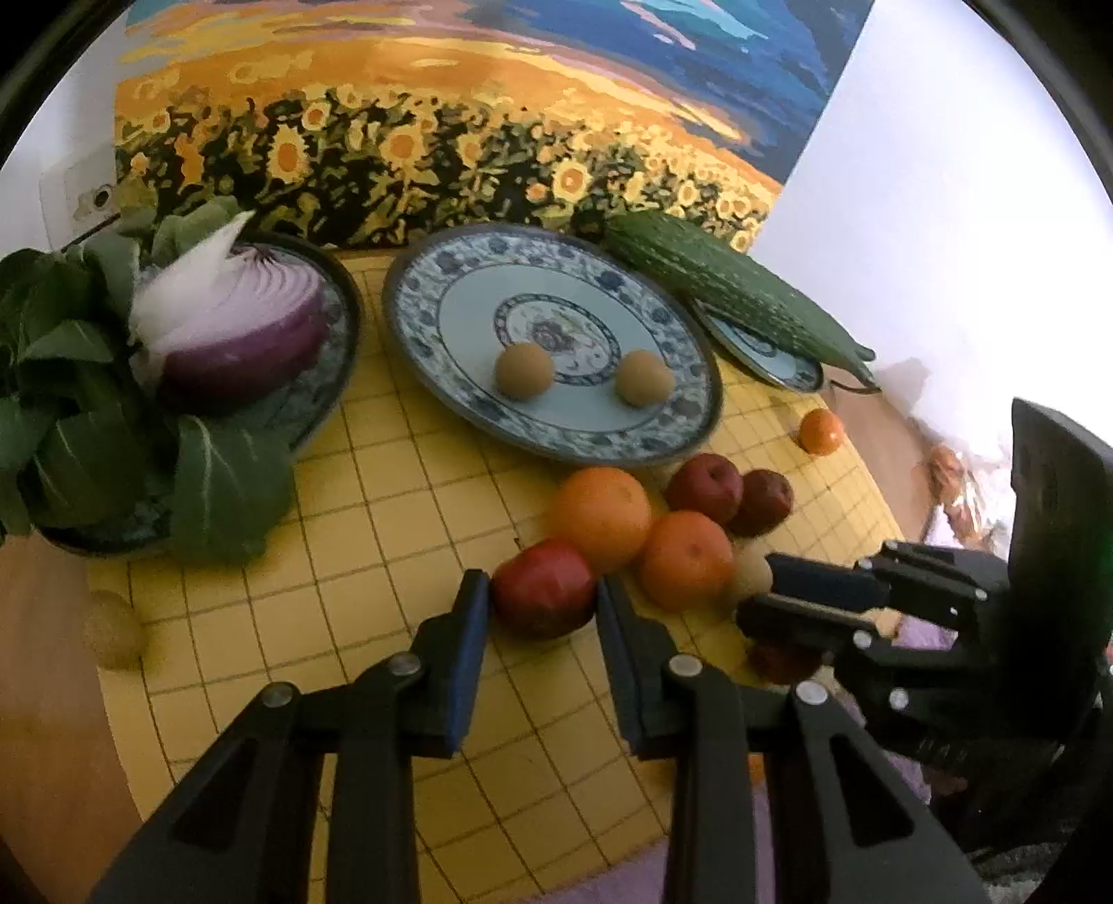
The way the dark plate at pixel (341, 348) must go, vertically in the frame, to land at the dark red apple is down.
direction to move the dark red apple to reach the halved purple onion, left or right: left
With the dark plate at pixel (341, 348) as reference, camera depth of the halved purple onion: closer.
